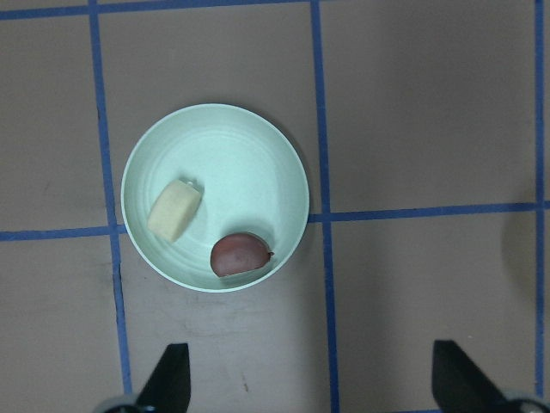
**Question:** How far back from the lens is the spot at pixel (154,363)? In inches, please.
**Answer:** 18.4 inches

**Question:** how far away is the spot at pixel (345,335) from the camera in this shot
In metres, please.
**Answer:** 0.464 metres

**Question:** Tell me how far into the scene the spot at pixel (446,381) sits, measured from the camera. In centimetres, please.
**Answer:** 13.5 centimetres

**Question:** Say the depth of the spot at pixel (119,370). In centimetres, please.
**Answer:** 46.8 centimetres

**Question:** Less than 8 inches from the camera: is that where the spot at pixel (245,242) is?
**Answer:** no

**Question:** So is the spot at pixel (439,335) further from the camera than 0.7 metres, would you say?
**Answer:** no

